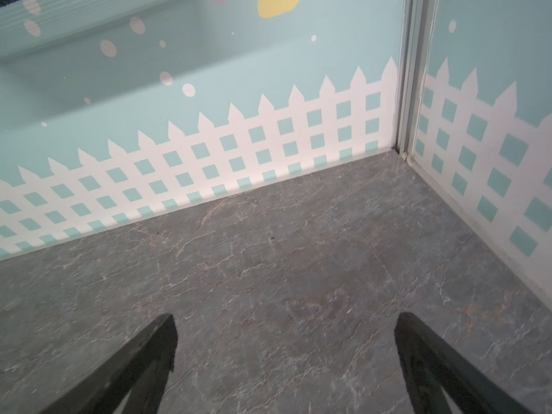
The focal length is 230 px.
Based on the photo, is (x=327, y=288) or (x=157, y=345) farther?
(x=327, y=288)

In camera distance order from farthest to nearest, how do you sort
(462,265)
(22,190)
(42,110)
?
(22,190) > (42,110) > (462,265)

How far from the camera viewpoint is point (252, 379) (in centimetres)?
26.4

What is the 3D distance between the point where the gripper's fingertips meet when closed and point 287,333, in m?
0.213

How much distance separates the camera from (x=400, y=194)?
38.6 cm

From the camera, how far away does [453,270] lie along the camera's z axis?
281 millimetres

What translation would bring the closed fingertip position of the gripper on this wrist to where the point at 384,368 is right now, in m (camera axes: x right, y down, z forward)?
(0.108, 0.108, 0.142)

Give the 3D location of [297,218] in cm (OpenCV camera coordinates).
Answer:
(3.9, 1.8, 41.0)

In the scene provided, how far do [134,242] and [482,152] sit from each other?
61.1 cm

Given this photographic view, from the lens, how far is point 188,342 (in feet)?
1.020

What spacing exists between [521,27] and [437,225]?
0.228 metres

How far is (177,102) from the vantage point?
1.376 ft

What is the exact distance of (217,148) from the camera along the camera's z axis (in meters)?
0.480

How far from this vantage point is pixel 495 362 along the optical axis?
0.217 meters

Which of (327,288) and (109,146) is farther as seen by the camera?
(109,146)

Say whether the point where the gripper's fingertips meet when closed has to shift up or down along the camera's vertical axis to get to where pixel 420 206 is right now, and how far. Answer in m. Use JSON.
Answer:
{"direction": "up", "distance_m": 0.049}

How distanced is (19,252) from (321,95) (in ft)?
2.545

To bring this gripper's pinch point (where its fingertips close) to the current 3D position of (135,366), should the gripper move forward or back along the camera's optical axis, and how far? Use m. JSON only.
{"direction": "back", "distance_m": 0.021}

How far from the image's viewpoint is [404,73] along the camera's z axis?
40.6 centimetres

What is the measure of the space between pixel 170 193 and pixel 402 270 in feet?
1.573

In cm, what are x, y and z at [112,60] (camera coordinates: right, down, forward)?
(-25.8, -21.8, 37.3)

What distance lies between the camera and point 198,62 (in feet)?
1.258

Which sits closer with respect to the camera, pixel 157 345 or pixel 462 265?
pixel 157 345

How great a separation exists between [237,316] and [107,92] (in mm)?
403

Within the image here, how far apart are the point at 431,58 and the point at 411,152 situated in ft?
0.555

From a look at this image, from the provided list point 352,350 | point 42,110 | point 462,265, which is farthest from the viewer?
point 42,110

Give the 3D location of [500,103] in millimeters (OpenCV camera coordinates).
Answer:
(281, -121, 272)
